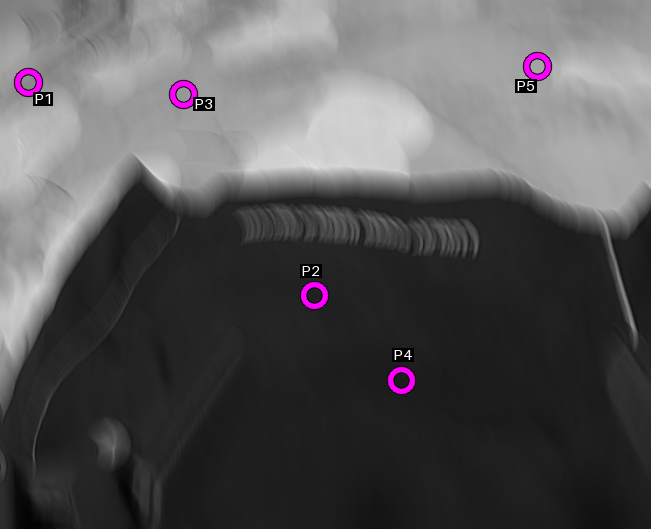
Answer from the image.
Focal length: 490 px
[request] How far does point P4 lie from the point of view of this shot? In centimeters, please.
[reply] Around 29.0 cm.
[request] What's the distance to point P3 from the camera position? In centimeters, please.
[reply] That's 67.2 cm.
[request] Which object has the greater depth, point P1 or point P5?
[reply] The more distant is point P1.
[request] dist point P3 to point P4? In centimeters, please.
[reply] Approximately 55.5 cm.
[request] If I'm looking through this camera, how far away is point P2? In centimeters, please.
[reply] Somewhere near 35.2 cm.
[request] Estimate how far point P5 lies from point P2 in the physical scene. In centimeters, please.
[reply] I'd say 42.2 cm.
